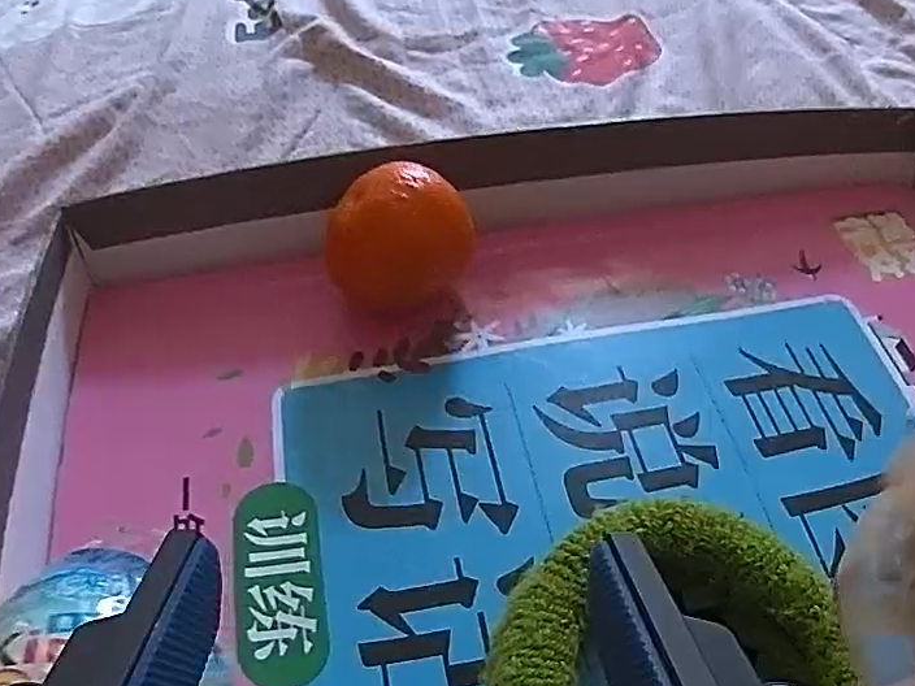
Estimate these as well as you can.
Operator: Given that the green scrunchie won't move, must the orange @ (398,239) go left or right to reach it?
Robot: Right.
Operator: With the green scrunchie as the reference, is the orange @ (398,239) down or up on screen?
Robot: Up.
Operator: The orange @ (398,239) narrower than 6 centimetres?
Robot: Yes.
